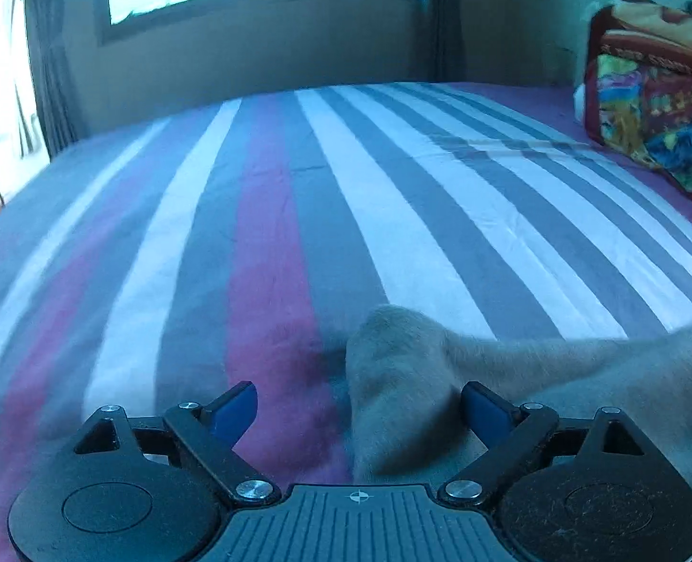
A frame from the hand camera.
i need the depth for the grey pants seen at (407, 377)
13.2 centimetres.
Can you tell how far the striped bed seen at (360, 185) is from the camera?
36.1 centimetres.
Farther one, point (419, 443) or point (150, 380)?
Point (150, 380).
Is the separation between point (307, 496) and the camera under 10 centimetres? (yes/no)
Yes.
